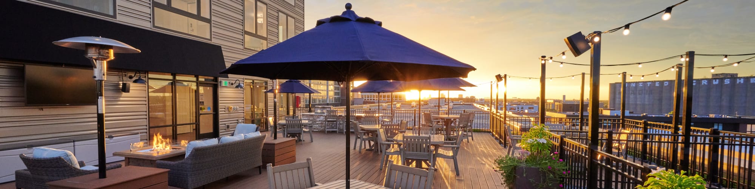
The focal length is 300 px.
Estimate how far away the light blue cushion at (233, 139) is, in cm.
509.8
